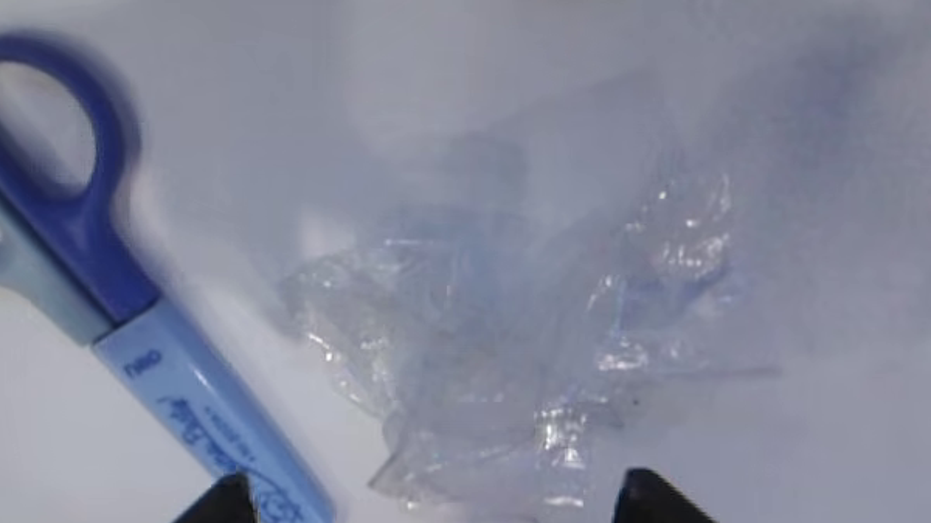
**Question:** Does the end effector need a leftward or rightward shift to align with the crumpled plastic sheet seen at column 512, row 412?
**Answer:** Confirmed: right.

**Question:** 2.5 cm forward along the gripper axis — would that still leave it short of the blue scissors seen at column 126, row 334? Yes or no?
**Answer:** Yes.

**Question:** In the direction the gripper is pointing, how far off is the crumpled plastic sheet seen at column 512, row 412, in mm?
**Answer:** 49 mm or so.

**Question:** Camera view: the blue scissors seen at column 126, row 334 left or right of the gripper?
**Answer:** Going by the photo, left.

